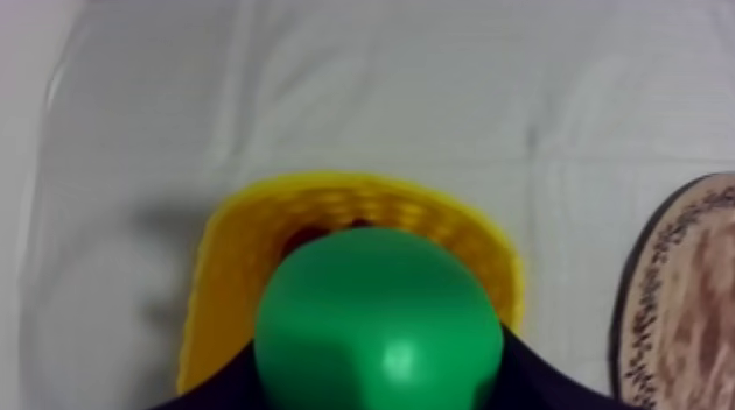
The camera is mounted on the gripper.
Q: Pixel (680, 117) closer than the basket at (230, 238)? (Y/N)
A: N
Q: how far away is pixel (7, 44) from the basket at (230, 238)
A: around 397 mm
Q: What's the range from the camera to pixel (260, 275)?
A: around 334 mm
